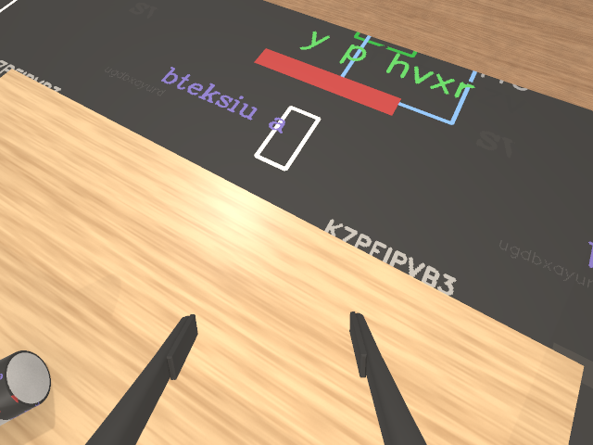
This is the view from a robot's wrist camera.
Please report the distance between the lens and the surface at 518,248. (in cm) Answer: 22.1 centimeters
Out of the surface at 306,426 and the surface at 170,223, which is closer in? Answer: the surface at 306,426
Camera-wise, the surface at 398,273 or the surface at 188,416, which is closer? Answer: the surface at 188,416
